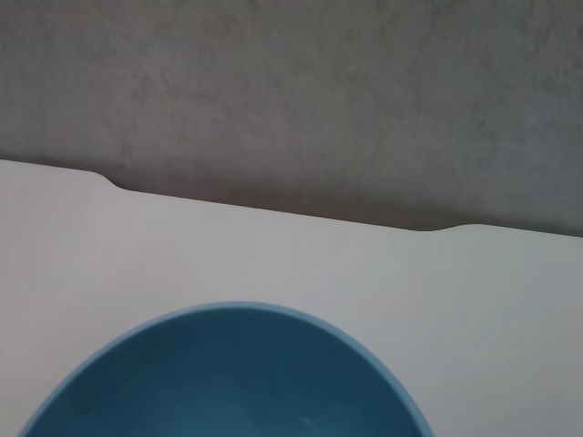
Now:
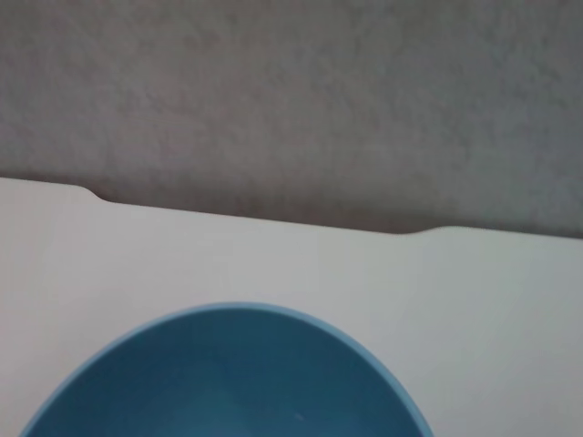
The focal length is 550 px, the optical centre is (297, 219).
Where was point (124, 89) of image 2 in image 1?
[139, 74]
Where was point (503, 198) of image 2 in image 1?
[529, 195]
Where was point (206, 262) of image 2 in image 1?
[219, 254]
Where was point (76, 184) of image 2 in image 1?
[91, 170]
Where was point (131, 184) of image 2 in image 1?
[145, 171]
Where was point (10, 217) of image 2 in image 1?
[23, 202]
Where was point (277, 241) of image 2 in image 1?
[292, 235]
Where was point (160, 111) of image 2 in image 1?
[176, 98]
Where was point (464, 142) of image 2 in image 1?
[490, 137]
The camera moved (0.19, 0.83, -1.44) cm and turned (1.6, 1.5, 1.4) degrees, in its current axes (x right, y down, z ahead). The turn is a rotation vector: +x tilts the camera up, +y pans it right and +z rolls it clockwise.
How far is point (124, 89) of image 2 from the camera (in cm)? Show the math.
Same point in image 1: (139, 74)
Lens distortion: small
Corrected for the turn = (139, 74) rotated by (-1.6, -1.5, -1.4) degrees = (121, 93)
Disparity in y = 93 - 89 = 4 px, too small to triangulate
Depth ≈ 53.9 cm
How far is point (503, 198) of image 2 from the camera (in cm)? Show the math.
Same point in image 1: (529, 195)
Lens distortion: small
Corrected for the turn = (529, 195) rotated by (-1.6, -1.5, -1.4) degrees = (512, 205)
Disparity in x = 512 - 503 = 9 px, too small to triangulate
Depth ≈ 51.5 cm
